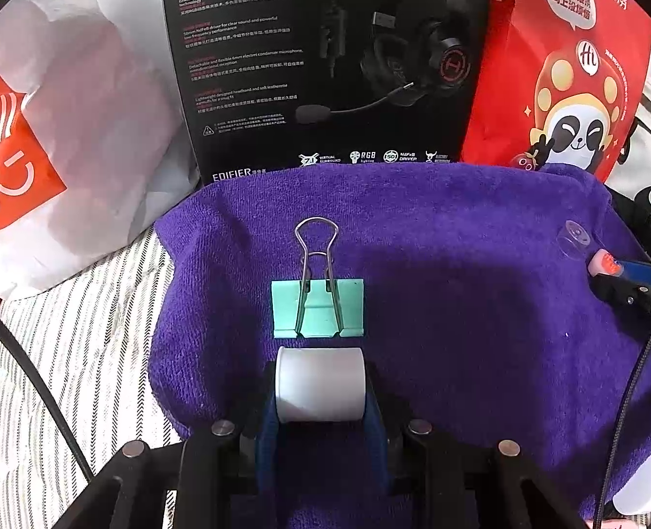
How far into the scene is pixel (377,102), counting from the camera? Roughly is fine.
around 183 mm
Find which of pixel (473,108) and pixel (253,279) lies farther from the camera.
pixel (473,108)
Would you say pixel (379,447) or pixel (254,214) is farther from the camera?
pixel (254,214)
Give the range difference of pixel (112,445) relative to pixel (476,458). Roughly is fine.
around 36 mm
Distance, pixel (476,458) to pixel (473,108)? Roughly is fine.
around 229 mm
Give the 3D distance separating pixel (254,214) and pixel (377,102). Roughly is fine.
around 115 mm
